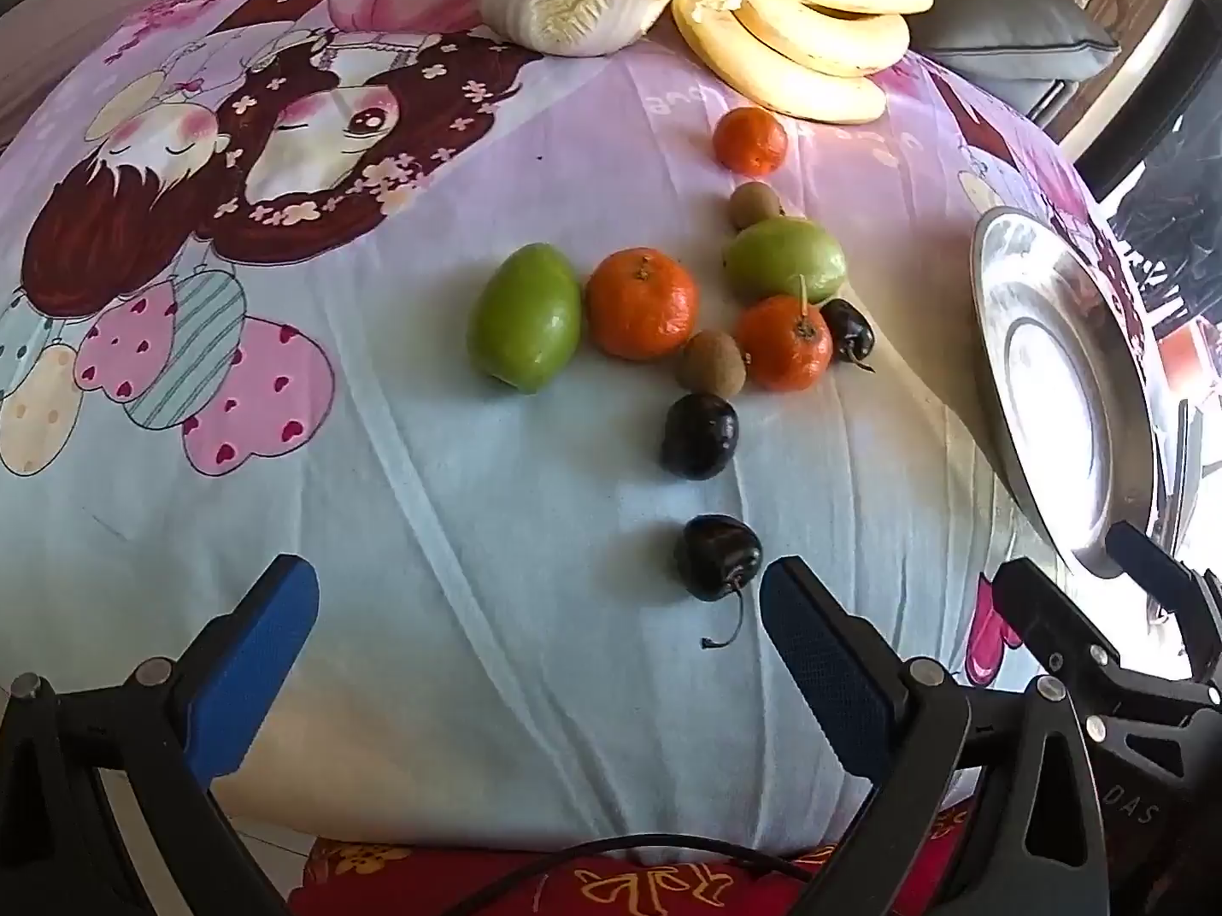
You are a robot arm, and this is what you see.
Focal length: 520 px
Prompt: What's the grasp width for the green fruit near column 526, row 319? [meters] Just the number.
Response: 0.035

Prompt: Estimate the distance from the camera to the cartoon-print cloth near column 185, row 357. [meters] Just the number.
Response: 0.180

